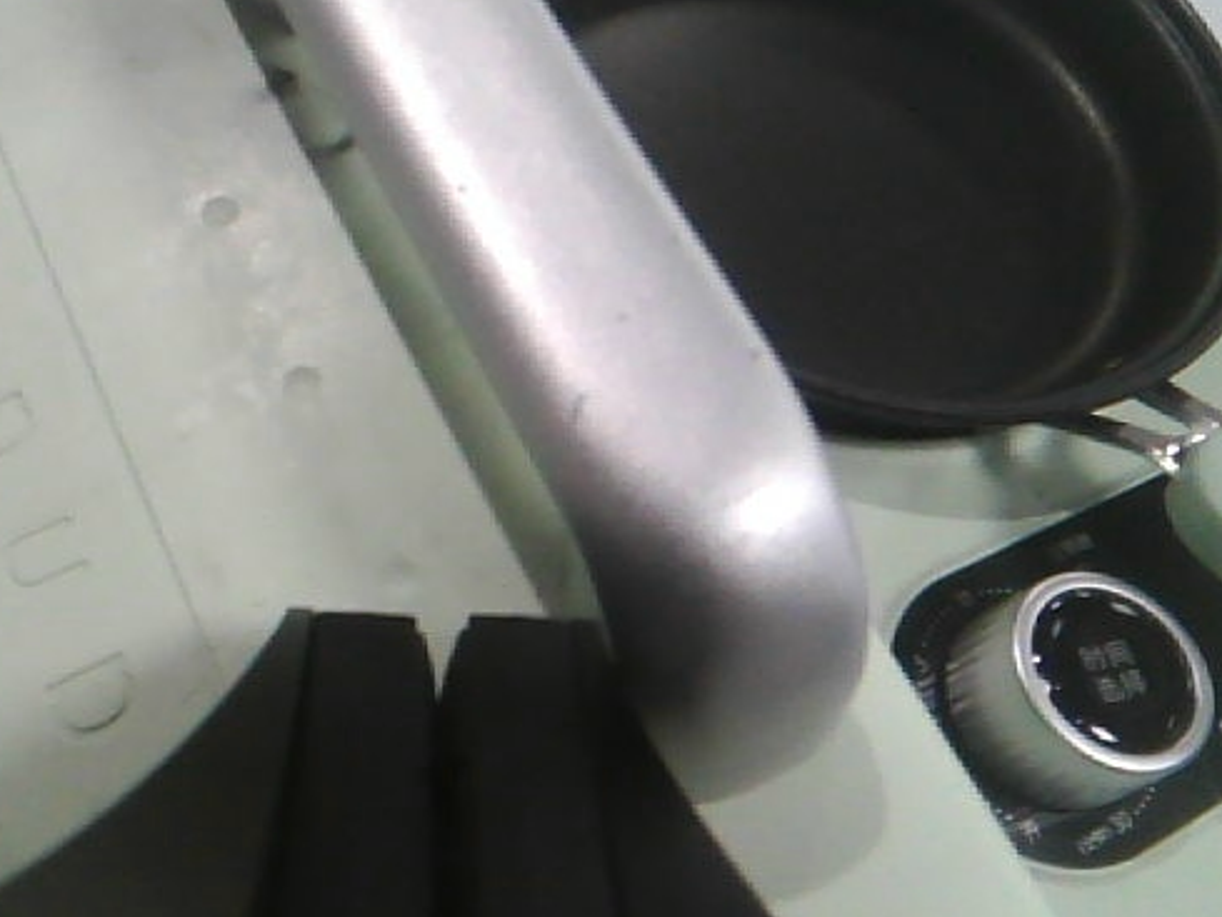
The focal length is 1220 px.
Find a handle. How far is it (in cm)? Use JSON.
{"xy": [655, 411], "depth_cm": 10.3}
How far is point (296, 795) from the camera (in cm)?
8.7
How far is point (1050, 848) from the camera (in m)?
0.191
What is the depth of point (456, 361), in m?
0.145
